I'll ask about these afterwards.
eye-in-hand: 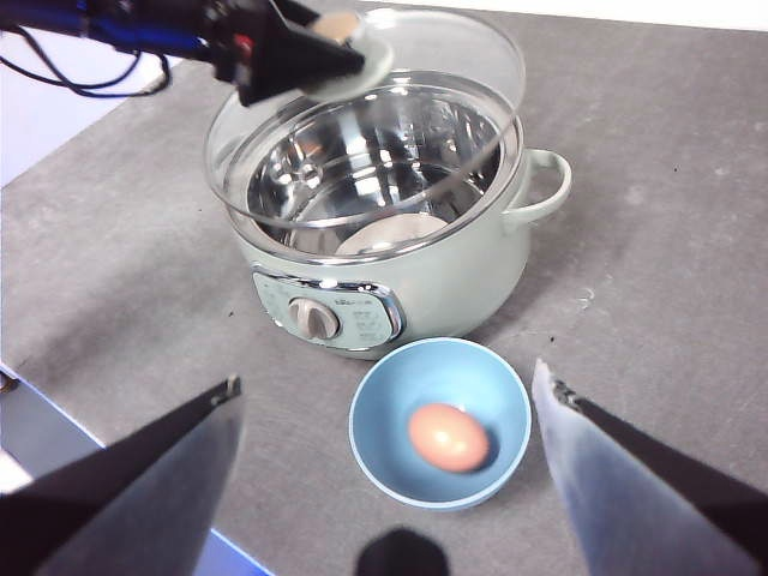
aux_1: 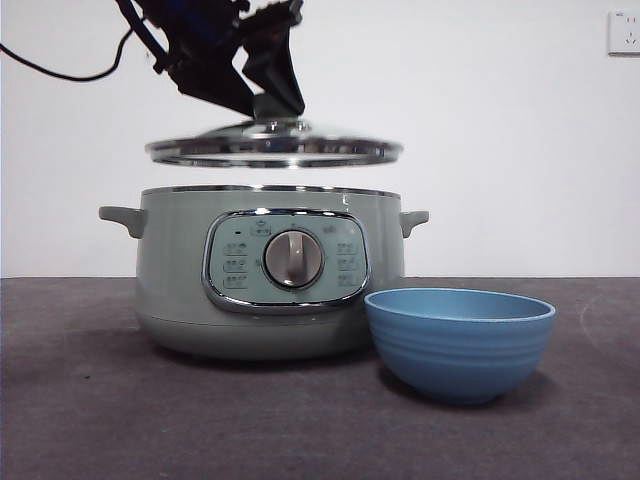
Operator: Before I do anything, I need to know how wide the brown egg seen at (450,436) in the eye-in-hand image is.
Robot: It measures about 4.2 cm.
